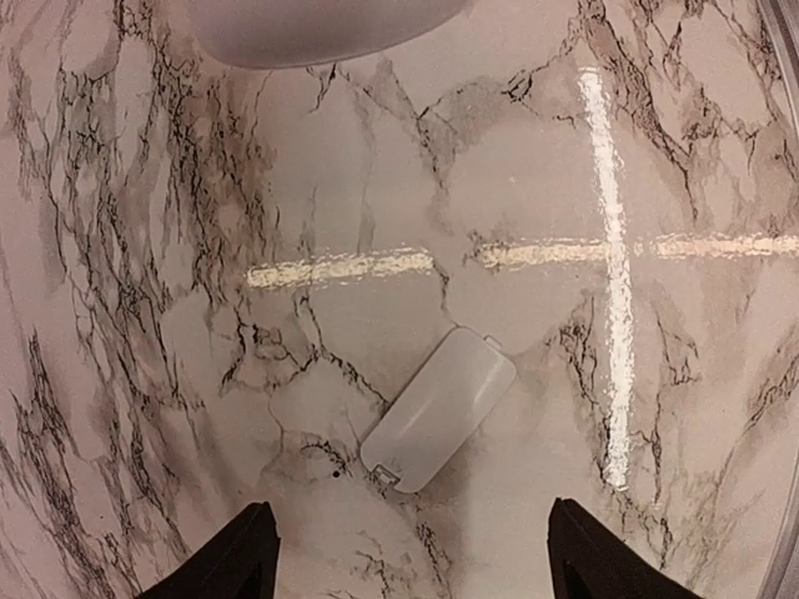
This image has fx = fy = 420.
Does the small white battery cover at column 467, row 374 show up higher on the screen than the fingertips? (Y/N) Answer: Y
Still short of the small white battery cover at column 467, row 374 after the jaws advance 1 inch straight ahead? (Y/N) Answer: Y
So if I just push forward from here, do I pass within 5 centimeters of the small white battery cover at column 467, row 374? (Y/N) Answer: Y
